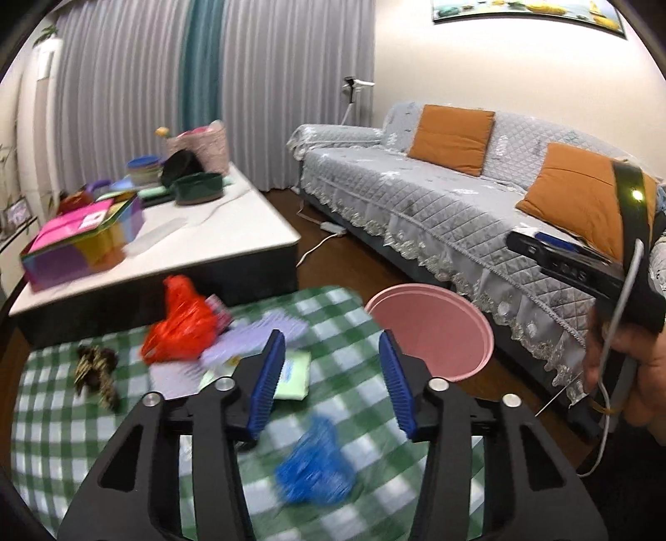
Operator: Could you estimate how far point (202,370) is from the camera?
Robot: approximately 0.254 m
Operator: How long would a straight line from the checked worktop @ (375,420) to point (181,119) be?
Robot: approximately 2.158 m
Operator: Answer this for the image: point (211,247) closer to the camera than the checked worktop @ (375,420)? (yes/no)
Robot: no
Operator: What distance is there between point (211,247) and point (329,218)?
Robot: approximately 1.277 m
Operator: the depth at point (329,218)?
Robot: approximately 1.592 m
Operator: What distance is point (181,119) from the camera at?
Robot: approximately 1.447 m
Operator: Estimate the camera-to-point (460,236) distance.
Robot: approximately 0.691 m
